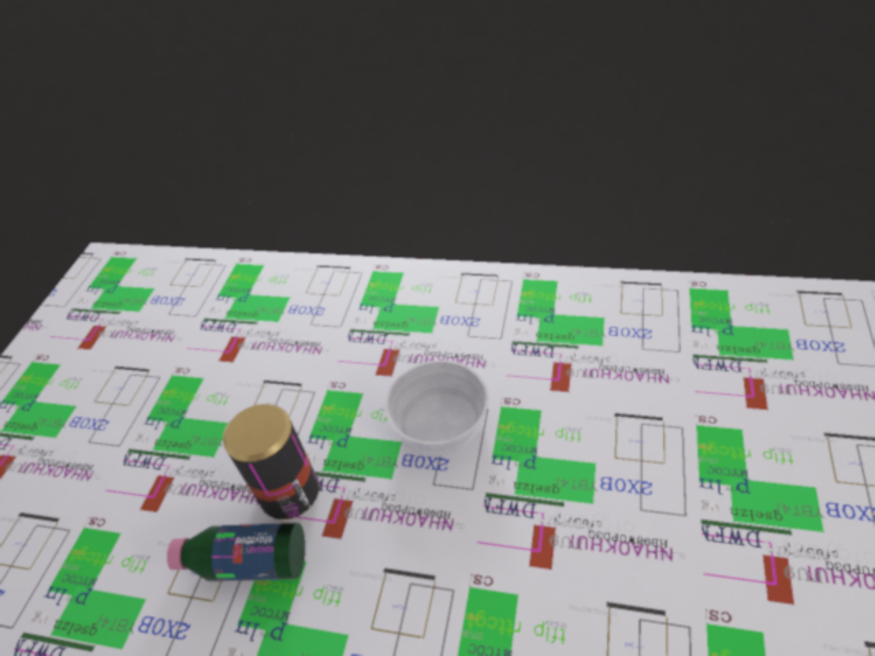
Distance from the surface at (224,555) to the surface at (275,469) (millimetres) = 93
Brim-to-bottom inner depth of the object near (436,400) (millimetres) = 42
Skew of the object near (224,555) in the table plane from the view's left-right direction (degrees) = 1
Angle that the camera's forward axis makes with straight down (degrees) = 43
